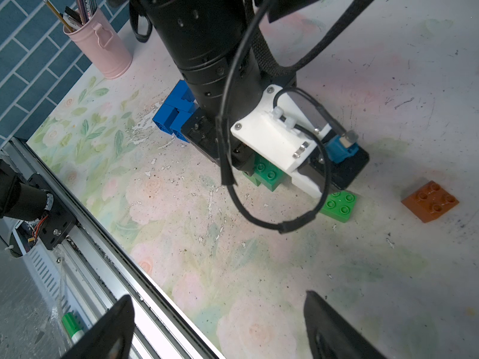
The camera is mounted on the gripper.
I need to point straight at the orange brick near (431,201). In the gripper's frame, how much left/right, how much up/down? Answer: 239 millimeters right and 26 millimeters down
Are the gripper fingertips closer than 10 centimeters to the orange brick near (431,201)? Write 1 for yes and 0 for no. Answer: 0
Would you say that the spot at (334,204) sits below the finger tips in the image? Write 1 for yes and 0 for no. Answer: 0
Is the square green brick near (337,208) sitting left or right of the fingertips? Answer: right
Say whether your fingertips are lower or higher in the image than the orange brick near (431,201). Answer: lower
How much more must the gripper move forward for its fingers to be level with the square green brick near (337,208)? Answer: 151 millimeters
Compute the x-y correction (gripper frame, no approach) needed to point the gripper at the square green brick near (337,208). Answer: 151 millimeters right and 48 millimeters down
